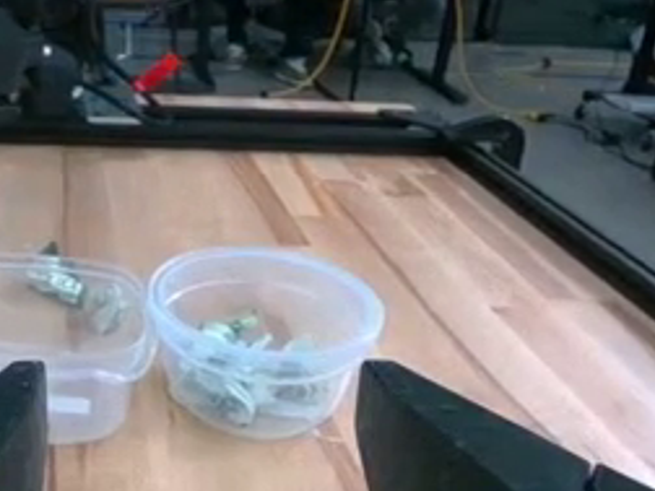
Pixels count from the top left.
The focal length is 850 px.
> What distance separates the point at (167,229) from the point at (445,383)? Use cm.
22.0
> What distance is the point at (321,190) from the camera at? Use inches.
26.7
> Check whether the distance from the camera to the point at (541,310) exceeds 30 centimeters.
yes
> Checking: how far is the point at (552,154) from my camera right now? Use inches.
140.2
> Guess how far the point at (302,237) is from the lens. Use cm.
59.2
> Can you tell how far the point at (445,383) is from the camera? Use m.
0.445
